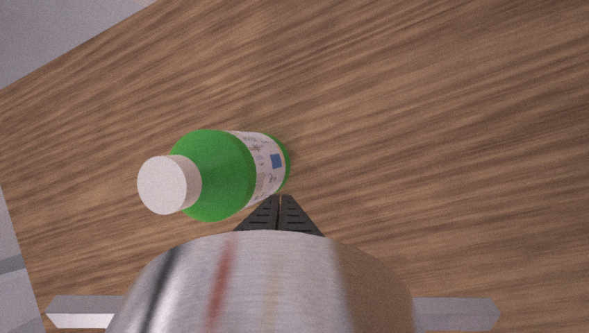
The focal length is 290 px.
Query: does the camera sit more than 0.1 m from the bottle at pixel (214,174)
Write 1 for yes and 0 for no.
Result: 1
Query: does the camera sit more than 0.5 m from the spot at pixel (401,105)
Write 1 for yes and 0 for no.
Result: 0
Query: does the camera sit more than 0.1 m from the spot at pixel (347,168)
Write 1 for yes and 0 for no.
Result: 1
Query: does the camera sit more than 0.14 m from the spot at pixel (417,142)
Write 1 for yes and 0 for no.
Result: 1
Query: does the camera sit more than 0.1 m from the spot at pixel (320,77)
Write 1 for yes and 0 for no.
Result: 1
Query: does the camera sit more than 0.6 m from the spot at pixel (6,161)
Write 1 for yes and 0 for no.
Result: 0
